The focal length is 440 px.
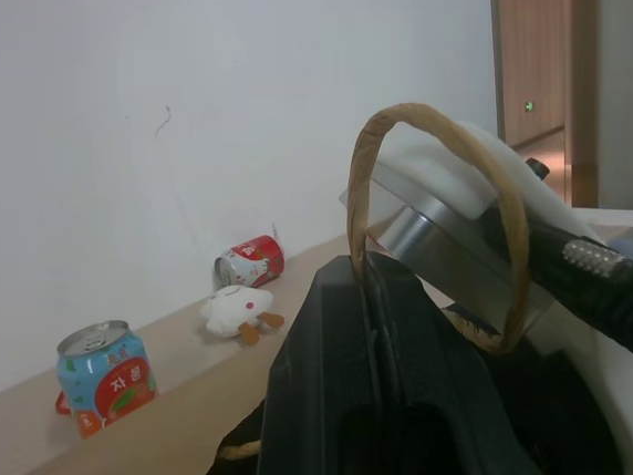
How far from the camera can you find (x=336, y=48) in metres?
0.807

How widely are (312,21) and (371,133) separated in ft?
2.522

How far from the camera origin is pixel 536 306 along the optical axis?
85mm

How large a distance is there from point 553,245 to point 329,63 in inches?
30.98

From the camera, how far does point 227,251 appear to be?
2.084ft

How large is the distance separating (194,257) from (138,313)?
0.108 m

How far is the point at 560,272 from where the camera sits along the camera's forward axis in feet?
0.242

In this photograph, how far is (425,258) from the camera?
0.103m

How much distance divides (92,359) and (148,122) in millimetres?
350

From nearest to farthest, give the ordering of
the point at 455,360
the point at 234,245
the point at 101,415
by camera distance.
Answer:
1. the point at 455,360
2. the point at 101,415
3. the point at 234,245

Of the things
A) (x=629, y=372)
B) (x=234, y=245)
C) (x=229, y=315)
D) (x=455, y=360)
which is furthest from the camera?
(x=234, y=245)

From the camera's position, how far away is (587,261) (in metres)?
0.071

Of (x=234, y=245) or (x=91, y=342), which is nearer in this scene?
(x=91, y=342)

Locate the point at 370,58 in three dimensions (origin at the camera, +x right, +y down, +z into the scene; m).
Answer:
(0.105, -0.349, 0.856)

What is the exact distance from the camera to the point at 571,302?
0.073 meters

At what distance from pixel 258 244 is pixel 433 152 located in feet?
1.854

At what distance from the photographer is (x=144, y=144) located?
58.0cm

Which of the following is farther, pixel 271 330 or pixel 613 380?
pixel 271 330

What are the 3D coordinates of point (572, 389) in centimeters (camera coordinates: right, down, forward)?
(5.6, 3.3, 9.4)

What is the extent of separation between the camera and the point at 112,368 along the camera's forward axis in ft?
1.134

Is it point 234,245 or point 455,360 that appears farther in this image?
point 234,245

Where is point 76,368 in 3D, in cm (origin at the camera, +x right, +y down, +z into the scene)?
(-18.7, 10.2, 34.0)
